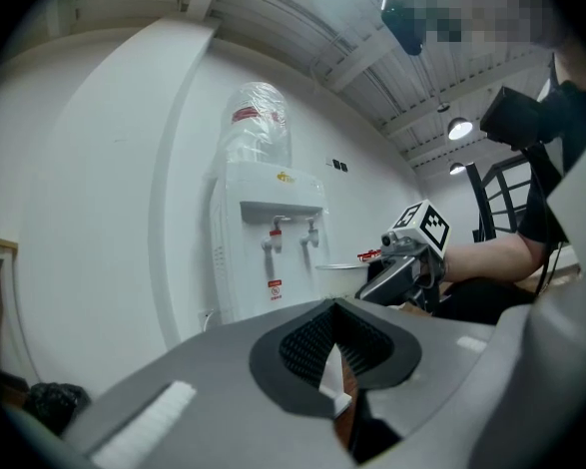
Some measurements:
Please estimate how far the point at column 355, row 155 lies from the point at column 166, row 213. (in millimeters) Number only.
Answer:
1932
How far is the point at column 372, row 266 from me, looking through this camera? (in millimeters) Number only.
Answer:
232
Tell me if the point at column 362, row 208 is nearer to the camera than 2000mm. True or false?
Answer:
True
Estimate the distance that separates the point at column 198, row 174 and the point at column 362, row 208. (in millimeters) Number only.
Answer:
1450
